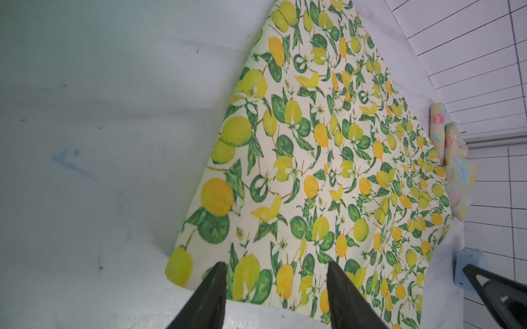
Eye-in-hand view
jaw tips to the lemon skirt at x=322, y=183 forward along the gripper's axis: 10.5cm
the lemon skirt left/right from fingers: Right by 5.5cm
